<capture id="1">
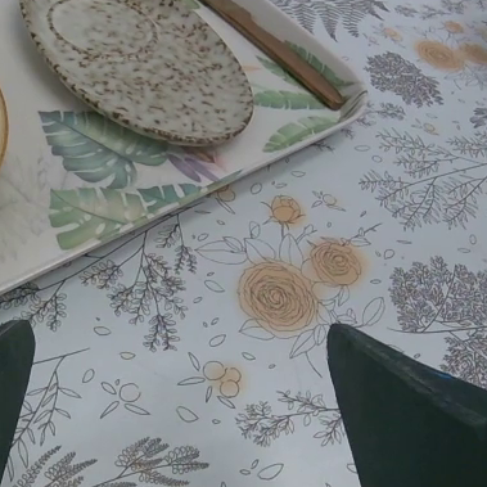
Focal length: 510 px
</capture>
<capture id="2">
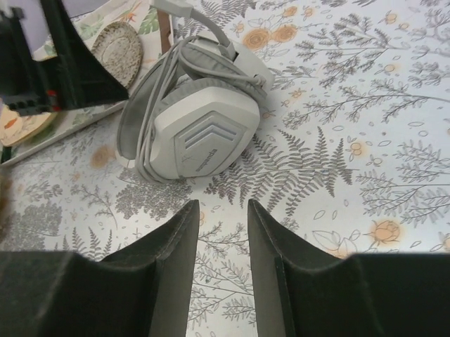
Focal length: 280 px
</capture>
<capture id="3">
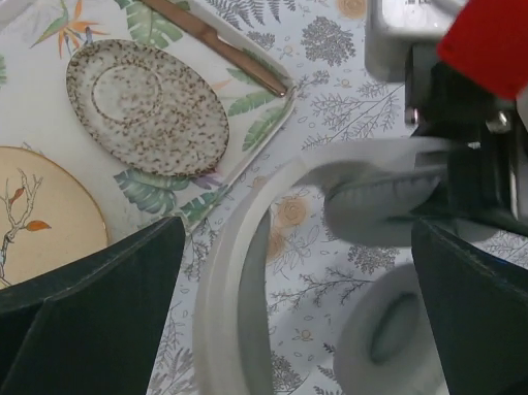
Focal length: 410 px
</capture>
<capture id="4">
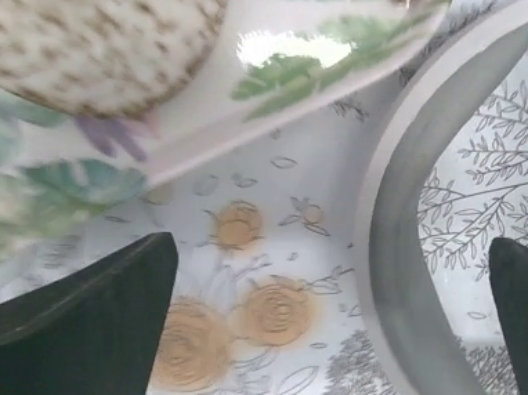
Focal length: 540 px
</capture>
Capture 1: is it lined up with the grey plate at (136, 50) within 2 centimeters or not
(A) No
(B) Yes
A
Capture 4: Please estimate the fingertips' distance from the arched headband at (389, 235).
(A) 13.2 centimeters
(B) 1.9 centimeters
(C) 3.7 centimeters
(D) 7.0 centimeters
C
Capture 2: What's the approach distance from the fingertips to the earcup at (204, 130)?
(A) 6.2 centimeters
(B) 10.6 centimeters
B
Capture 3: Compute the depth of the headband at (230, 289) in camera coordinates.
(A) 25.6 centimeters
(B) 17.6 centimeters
B
